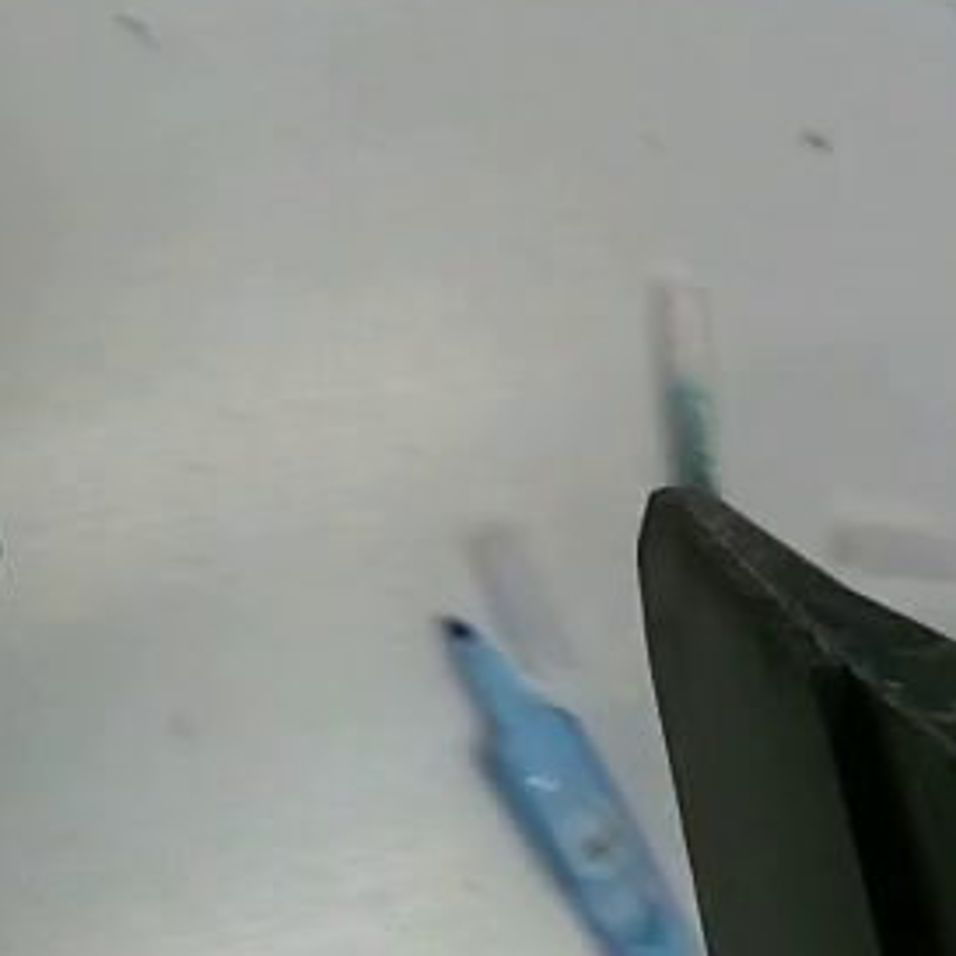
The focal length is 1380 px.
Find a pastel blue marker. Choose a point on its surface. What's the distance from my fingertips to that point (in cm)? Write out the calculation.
Where the fingertips would meet: pixel (309, 511), depth ~ 14.9 cm
Pastel blue marker: pixel (544, 765), depth ~ 35.6 cm
Ahead = object depth - fingertip depth = 35.6 - 14.9 = 20.7 cm
Right of the fingertips ~ 5.3 cm
Down from the fingertips ~ 8.9 cm
Total distance = sqrt(ahead**2 + right**2 + down**2) = sqrt(20.7**2 + 5.3**2 + 8.9**2) = 23.1 cm
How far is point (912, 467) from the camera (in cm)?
41.6
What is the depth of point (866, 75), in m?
0.426
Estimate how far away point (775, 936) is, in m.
0.102
